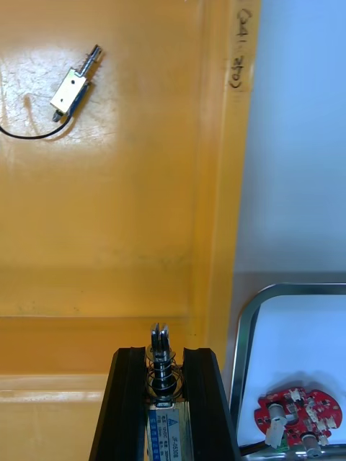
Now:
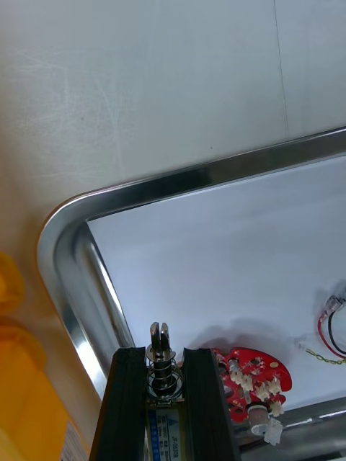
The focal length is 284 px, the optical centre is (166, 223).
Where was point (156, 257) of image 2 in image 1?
[288, 320]
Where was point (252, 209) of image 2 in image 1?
out of view
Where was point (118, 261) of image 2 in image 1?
[265, 317]
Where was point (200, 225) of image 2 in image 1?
[321, 307]
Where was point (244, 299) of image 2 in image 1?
[327, 358]
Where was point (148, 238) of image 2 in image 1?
[289, 307]
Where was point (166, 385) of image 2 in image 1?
moved
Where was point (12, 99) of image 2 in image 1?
[250, 212]
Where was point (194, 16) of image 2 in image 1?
out of view
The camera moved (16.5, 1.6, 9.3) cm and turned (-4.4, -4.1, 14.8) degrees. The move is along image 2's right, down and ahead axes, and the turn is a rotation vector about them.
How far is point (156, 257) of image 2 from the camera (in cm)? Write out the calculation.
Same point in image 1: (288, 320)
Lens distortion: small
Without the rotation = (288, 320) rotated by (4.4, 4.1, -14.8) degrees = (329, 262)
Parallax in x = 329 − 156 = 173 px
Pixels from centre = 329 − 166 = 163 px
Depth = (focal length × move right − pixels from centre × move ahead) / parallax = (284 × 16.5 − 163 × 9.3) / 173 = (4686 − 1515.9) / 173 = 3170.1 / 173 = 18.3 cm
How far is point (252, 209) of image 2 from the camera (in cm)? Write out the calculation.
Same point in image 1: out of view, so can't triangulate
Depth ≈ 17.5 cm
